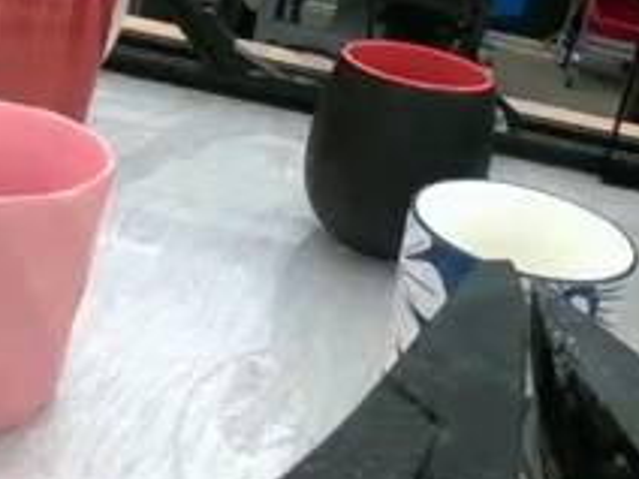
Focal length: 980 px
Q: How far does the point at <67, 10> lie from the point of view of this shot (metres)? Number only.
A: 0.541
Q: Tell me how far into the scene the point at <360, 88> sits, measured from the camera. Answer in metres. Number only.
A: 0.506
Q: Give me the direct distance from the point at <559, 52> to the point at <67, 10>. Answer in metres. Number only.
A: 4.416
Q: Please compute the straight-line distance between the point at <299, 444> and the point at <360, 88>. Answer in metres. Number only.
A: 0.195
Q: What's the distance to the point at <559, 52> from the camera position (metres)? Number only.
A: 4.679
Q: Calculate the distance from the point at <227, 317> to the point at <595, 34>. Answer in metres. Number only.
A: 4.283
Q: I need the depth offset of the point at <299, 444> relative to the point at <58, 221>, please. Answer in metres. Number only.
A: 0.065
